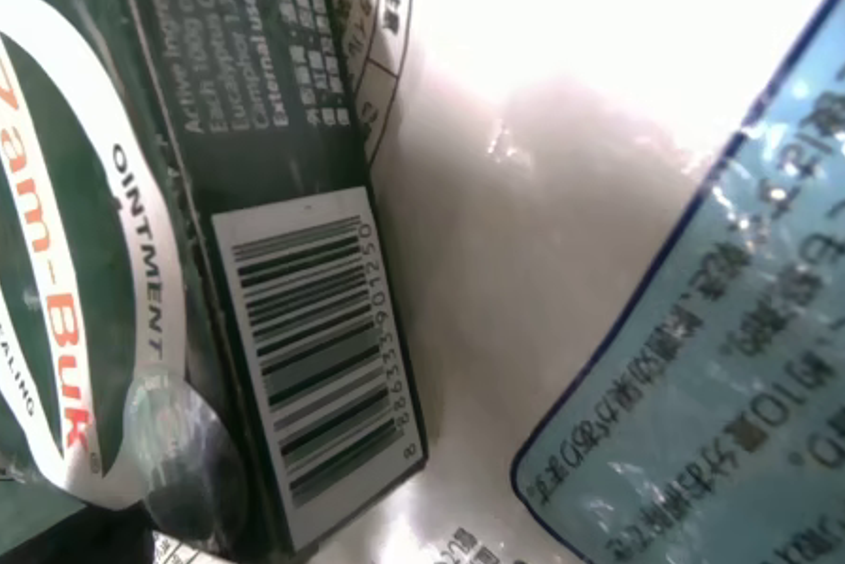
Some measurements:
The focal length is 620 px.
In the wrist image, what vertical offset does the printed barcode at pixel (298,244) have from the end effector's pointing axis?
Answer: 5.3 cm up.
Could you tell me how far to the left or right the printed barcode at pixel (298,244) is from the fingers?
Answer: 0.9 cm left.
Euclidean distance, fingertips → the green packet at pixel (131,131)?
Answer: 7.0 cm.
